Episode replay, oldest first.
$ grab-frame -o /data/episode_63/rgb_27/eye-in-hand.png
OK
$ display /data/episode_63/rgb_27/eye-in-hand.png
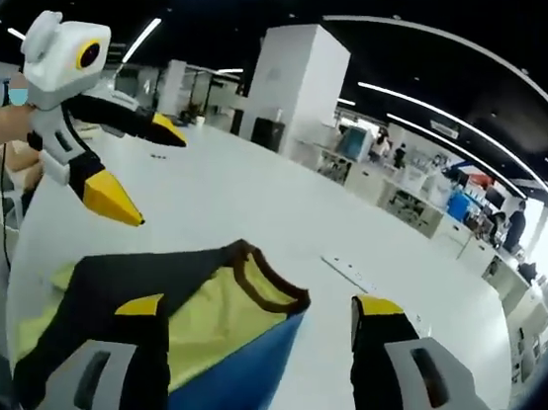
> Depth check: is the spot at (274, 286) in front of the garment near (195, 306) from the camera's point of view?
no
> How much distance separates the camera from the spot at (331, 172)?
174.1 in
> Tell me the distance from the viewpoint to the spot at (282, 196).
26.2 in
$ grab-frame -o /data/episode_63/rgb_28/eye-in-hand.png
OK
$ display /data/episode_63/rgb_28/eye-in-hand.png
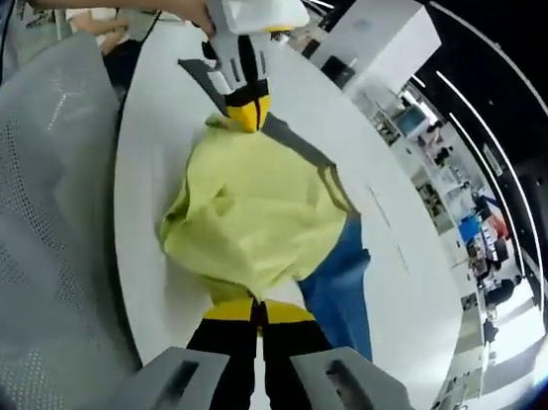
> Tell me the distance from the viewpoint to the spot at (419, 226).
26.2 in
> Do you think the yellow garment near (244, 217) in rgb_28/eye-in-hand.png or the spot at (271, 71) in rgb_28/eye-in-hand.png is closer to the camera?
the yellow garment near (244, 217) in rgb_28/eye-in-hand.png
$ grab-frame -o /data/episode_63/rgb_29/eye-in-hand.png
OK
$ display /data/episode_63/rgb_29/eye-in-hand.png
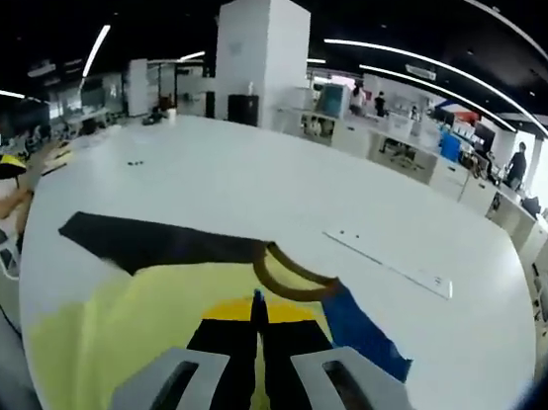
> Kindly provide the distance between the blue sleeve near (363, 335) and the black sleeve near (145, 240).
14.8 in
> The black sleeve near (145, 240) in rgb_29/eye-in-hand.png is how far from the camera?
12.6 in
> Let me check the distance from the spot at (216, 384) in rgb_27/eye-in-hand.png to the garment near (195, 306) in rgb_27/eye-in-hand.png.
4.5 in
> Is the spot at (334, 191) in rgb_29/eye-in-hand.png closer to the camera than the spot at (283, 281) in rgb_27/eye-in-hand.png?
no
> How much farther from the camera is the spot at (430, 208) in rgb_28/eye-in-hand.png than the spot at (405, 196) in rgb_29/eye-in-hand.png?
119.6 in
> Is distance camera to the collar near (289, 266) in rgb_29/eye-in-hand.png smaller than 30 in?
yes
